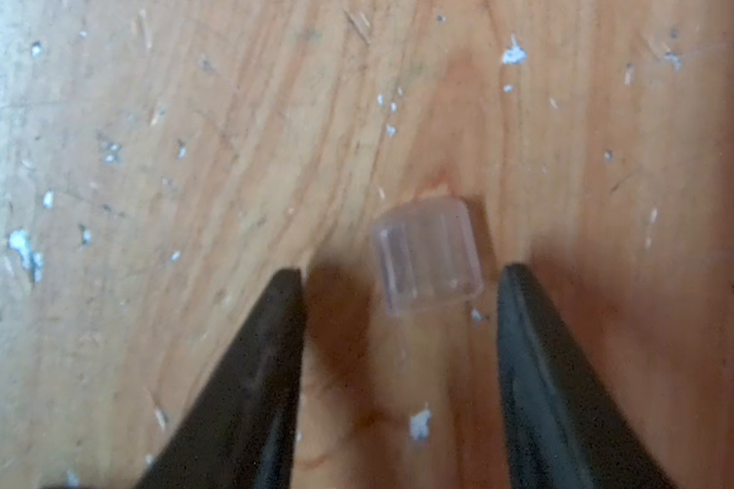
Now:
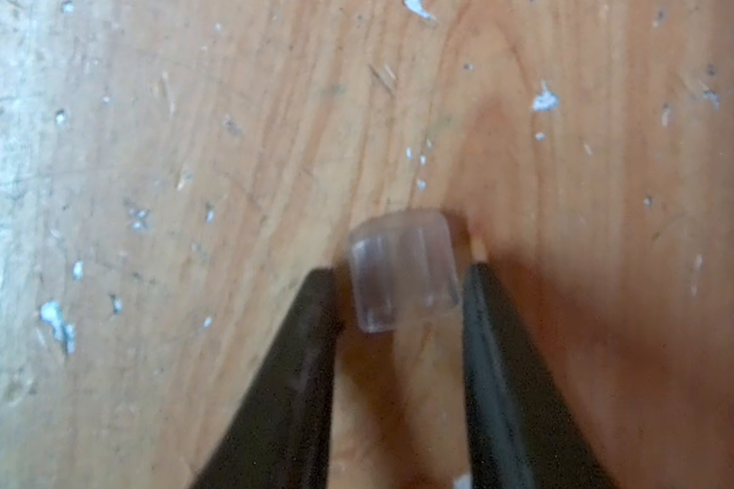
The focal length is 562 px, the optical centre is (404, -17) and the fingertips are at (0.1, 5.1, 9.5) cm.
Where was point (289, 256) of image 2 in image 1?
[258, 194]
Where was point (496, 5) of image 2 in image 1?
out of view
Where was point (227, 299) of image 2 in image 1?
[196, 234]
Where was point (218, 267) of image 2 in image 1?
[188, 202]
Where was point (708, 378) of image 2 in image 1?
[658, 325]
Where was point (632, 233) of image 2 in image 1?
[592, 185]
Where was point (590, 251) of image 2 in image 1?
[551, 200]
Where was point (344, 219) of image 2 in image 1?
[314, 161]
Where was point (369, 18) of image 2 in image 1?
out of view
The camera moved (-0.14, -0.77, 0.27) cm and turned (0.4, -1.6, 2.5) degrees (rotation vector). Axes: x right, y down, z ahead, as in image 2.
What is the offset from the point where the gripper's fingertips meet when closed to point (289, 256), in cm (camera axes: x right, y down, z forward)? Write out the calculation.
In image 1: (258, 194)
Lens distortion: small
Corrected for the turn = (258, 194) rotated by (-0.4, 1.6, -2.5) degrees = (284, 203)
Shift in y = 203 - 256 = -53 px
Pixels from centre = 203 - (-17) = 220 px
Depth = (focal length · move down - pixels from centre · move ahead) / shift = (562 · (-0.77) - 220 · 0.27) / (-53) = (-432.74 - 59.4) / (-53) = -492.14 / (-53) = 9.3 cm
Right of the camera ≈ -1.9 cm
Down from the camera ≈ 4.2 cm
Offset = (right, down, depth) - fingertips = (-1.9, 4.2, 9.3) - (0.1, 5.1, 9.5) = (-2.0, -0.9, -0.2) cm
Is that point where the fingertips would close? yes
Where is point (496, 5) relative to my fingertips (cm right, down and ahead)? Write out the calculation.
In image 1: out of view, so can't triangulate
Depth ≈ 10.3 cm
Right of the camera = (x - centre x) · depth / focal length = (496 - 404) · 10.3 / 562 = 1.7 cm
Down from the camera = (y - centre y) · depth / focal length = (5 - (-17)) · 10.3 / 562 = 0.4 cm
Offset = (right, down, depth) - fingertips = (1.7, 0.4, 10.3) - (0.1, 5.1, 9.5) = (1.6, -4.7, 0.8) cm
Is that point where the fingertips would close? no
